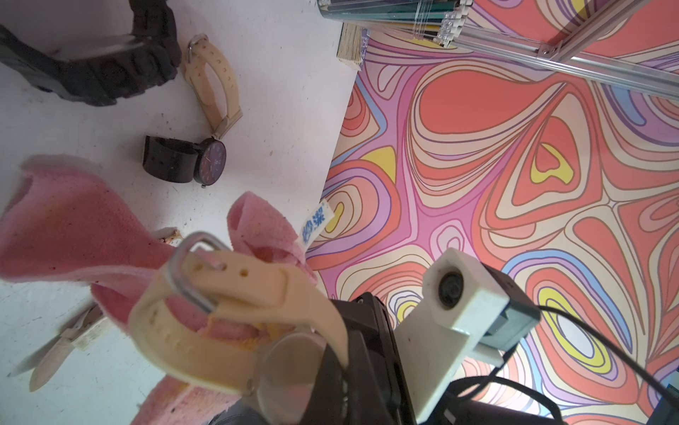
- From the camera's point of view, which is nearer: point (x=69, y=375) or point (x=309, y=294)?
- Point (x=309, y=294)
- Is point (x=468, y=234) less than 0.26 m away from where the picture was taken? (Y/N)
- N
- How far is point (x=214, y=126) from me, looking through this camera? Round it.
- 0.22 m
- How far does point (x=286, y=189) lie from the point of view of this shot? Round it.
- 0.42 m
- How far from the camera would you say point (x=535, y=188) is? Round it.
- 0.59 m
- Camera-to-point (x=538, y=46) range? Round it.
- 0.56 m
